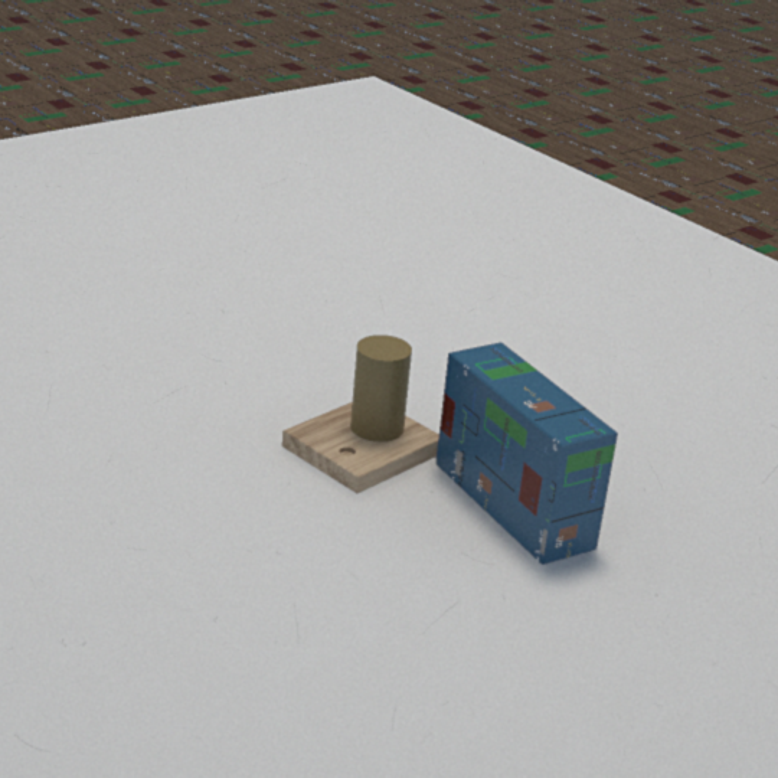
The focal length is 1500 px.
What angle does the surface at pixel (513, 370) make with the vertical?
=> 90°
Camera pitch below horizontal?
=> 29°
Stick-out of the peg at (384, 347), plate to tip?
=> 5 cm
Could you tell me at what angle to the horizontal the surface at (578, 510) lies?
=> 90°
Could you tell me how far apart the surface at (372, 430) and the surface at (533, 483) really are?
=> 11 cm
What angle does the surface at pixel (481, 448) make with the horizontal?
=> 90°
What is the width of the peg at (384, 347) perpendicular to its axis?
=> 3 cm
